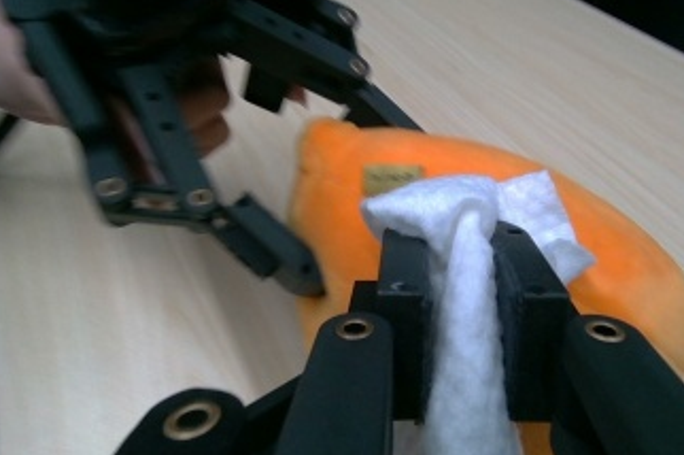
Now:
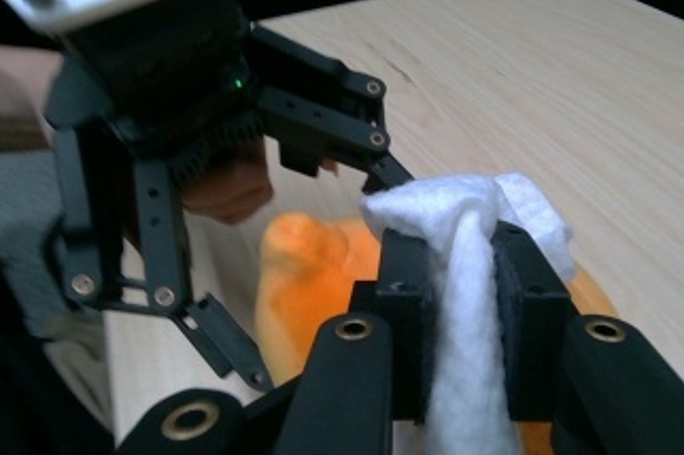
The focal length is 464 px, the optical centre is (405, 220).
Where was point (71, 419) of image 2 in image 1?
out of view
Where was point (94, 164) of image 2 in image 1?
moved
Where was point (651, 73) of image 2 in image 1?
[605, 77]
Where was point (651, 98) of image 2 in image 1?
[606, 102]
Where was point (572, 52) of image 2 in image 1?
[529, 51]
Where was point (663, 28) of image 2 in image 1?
[614, 34]
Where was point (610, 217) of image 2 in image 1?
hidden
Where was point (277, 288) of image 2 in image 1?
moved
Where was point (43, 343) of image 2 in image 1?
out of view
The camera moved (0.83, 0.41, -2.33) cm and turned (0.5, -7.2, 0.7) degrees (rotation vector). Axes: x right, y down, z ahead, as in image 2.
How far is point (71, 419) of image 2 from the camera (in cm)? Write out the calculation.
In image 1: out of view, so can't triangulate
Estimated depth ≈ 28.3 cm
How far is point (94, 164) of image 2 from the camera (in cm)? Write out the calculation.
In image 1: it moved, so can't triangulate
Estimated depth ≈ 14.6 cm
